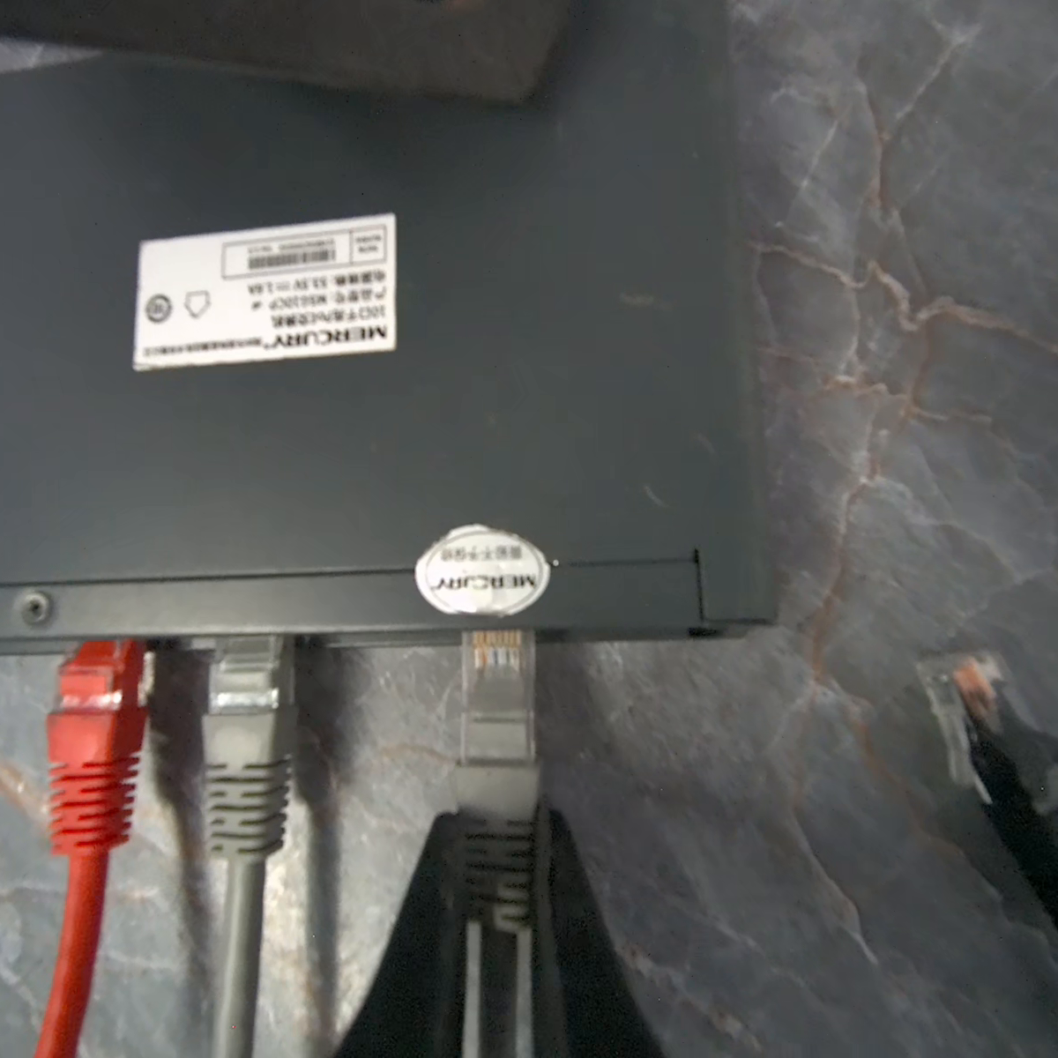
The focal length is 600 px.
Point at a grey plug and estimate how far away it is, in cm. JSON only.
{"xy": [246, 697], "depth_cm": 10.0}
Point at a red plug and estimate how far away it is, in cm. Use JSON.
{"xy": [89, 715], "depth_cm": 10.4}
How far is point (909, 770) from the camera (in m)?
0.100
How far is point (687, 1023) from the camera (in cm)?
10.0
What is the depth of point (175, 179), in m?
0.105
